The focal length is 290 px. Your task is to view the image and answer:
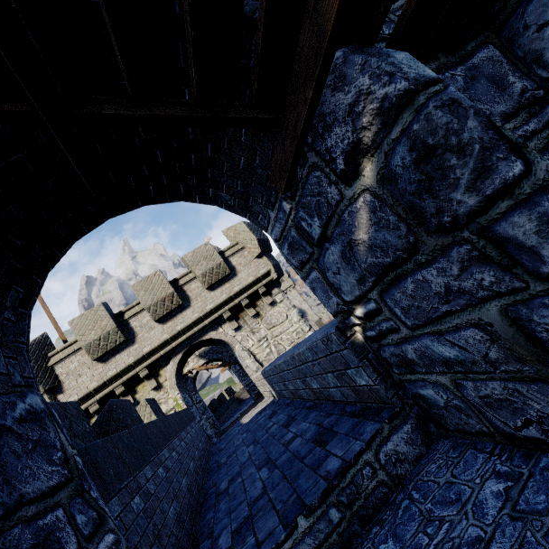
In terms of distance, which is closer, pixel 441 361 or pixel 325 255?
pixel 441 361

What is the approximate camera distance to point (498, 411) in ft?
7.04

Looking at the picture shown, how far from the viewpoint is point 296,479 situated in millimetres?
3234

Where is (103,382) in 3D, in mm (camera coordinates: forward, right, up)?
(10869, -6500, -4095)

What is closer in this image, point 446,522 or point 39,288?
point 446,522

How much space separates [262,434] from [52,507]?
5.14 meters

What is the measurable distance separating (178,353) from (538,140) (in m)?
12.5

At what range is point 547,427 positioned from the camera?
188 cm

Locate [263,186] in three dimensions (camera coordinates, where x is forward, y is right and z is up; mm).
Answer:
(3015, -120, 916)

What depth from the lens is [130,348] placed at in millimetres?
11508

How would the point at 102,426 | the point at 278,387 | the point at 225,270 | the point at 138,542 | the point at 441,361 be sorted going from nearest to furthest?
the point at 441,361 < the point at 138,542 < the point at 102,426 < the point at 278,387 < the point at 225,270

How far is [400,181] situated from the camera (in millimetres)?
1754

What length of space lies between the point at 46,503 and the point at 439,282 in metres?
2.97

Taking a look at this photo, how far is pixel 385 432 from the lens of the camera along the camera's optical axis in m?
2.89

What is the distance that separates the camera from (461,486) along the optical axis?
2.26 metres

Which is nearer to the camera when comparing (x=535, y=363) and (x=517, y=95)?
(x=535, y=363)

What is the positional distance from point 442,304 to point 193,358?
19729 millimetres

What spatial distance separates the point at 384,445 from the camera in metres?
2.84

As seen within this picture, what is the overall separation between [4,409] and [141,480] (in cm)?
208

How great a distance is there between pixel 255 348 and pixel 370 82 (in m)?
12.1

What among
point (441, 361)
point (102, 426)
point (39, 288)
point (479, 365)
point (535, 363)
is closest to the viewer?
point (535, 363)

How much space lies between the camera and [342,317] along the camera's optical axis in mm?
3265

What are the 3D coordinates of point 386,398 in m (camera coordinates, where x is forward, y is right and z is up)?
(3.08, 1.19, -1.32)
